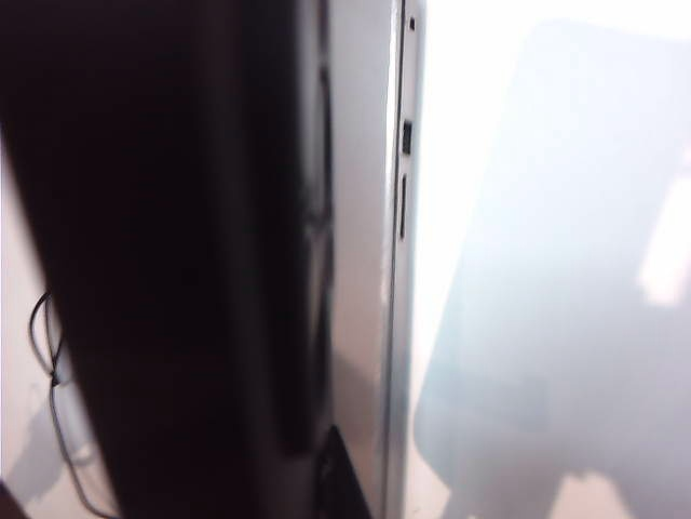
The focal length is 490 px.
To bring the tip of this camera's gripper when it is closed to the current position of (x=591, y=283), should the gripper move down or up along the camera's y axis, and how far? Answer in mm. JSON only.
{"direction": "up", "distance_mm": 29}

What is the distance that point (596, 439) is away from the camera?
16.0cm

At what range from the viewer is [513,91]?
185mm

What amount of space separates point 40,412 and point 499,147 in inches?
23.11

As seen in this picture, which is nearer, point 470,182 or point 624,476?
point 624,476

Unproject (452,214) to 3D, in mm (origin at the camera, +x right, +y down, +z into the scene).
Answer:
(41, -18, 200)

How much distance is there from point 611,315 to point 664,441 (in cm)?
4.0

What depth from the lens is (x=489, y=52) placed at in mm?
191

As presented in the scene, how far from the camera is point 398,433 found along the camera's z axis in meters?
0.216

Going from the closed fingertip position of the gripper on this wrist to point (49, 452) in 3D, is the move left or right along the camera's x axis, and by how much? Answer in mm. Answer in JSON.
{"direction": "left", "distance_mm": 320}

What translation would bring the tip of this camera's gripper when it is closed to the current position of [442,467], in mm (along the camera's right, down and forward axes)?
(46, 48, 106)

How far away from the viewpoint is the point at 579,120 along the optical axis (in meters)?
0.168

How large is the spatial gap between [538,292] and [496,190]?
41 millimetres

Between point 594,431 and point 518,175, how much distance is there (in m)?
0.091

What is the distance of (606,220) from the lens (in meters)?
0.160

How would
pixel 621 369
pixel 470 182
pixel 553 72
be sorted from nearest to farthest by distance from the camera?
pixel 621 369, pixel 553 72, pixel 470 182

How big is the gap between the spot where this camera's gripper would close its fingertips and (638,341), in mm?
113

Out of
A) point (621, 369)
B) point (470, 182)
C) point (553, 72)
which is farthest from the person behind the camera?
point (470, 182)

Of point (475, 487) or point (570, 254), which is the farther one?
point (475, 487)

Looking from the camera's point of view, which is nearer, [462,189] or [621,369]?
[621,369]

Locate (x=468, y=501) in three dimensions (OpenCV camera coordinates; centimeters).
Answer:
(4.5, 9.5, 19.3)

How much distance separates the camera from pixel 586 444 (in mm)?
162

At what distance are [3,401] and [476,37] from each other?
74.6cm

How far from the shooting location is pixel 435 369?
0.666 feet

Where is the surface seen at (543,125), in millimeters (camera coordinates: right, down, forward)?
(69, -47, 177)

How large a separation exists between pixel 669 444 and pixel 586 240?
0.217 ft

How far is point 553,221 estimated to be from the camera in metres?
0.172
